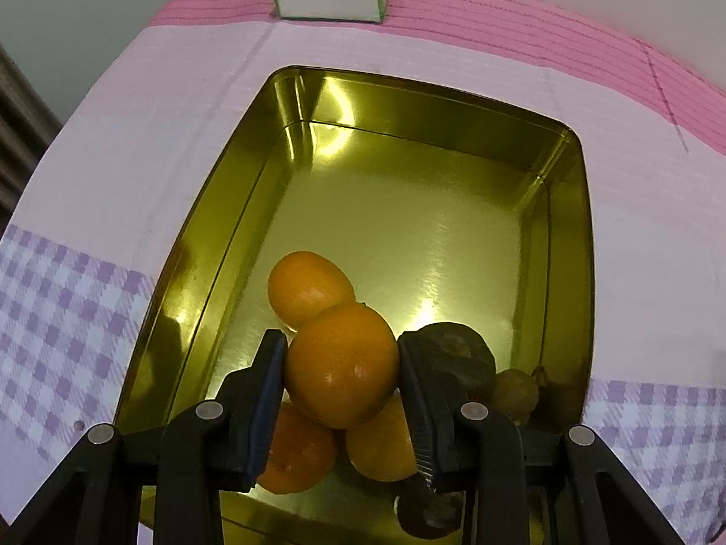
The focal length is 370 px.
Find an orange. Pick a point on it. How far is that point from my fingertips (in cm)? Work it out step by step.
Where the fingertips would meet: at (338, 339), depth ≈ 13.1 cm
Orange: at (343, 356), depth ≈ 9.9 cm
Forward = object depth − fingertip depth = 9.9 − 13.1 = -3.2 cm
Right of the fingertips ≈ 0.1 cm
Down from the fingertips ≈ -0.3 cm
Total distance = √(forward² + right² + down²) = √((-3.2)² + 0.1² + (-0.3)²) = 3.2 cm
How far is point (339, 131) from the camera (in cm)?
22.5
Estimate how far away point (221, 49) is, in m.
0.277
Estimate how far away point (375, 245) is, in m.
0.192
